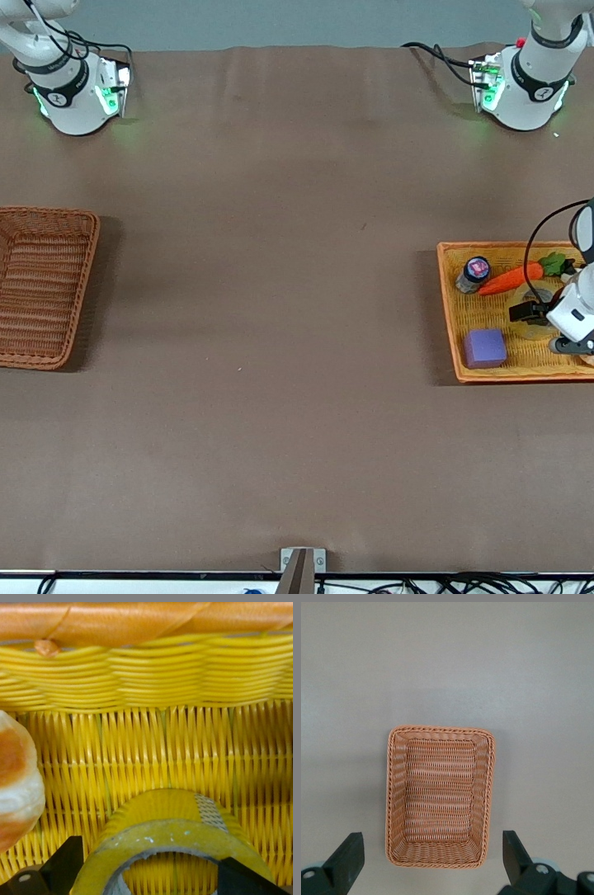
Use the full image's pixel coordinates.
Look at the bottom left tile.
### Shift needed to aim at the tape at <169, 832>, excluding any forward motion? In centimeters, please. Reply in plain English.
Aligning the claw with the tape at <169, 832> in the gripper frame takes 1.0 centimeters right and 3.0 centimeters up.

